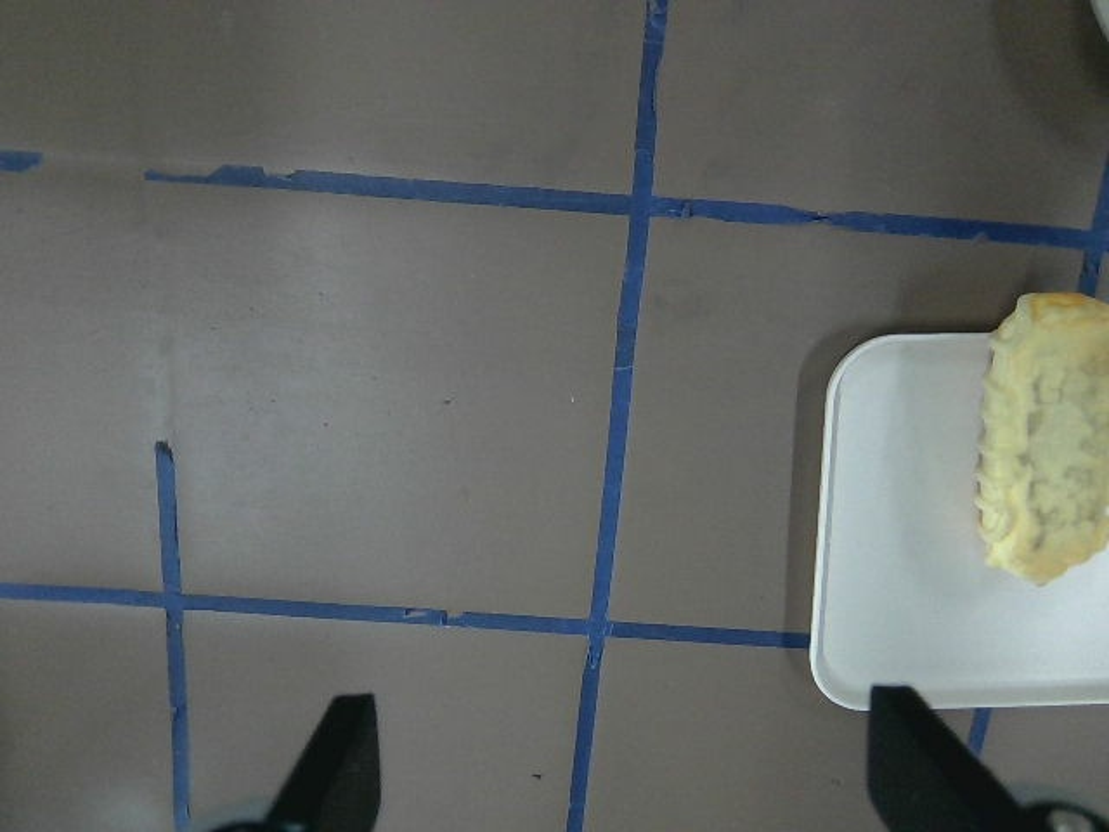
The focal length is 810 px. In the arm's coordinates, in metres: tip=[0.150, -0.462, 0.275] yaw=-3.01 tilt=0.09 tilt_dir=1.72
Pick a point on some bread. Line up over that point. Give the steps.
Bread: pixel (1042, 501)
Where the gripper would land: (579, 420)
Offset right in the picture ≈ 0.232 m
Offset up in the picture ≈ -0.039 m
Picture right, in the arm's axes = (cos(yaw), sin(yaw)) = (cos(-3.01), sin(-3.01)) = (-0.991, -0.131)
Picture up, in the arm's axes = (-sin(yaw), cos(yaw)) = (0.131, -0.991)
Move = offset right · picture right + offset up · picture up = 0.232 · (-0.991, -0.131) + (-0.039) · (0.131, -0.991) = (-0.235, 0.008) m
Target = tip + move = (0.150, -0.462) + (-0.235, 0.008) = (-0.085, -0.454) m
Length of the move = √((-0.235)² + 0.008²) = 0.235 m
Lined up already (within 0.02 m)? 0.235 ≥ 0.02, so no
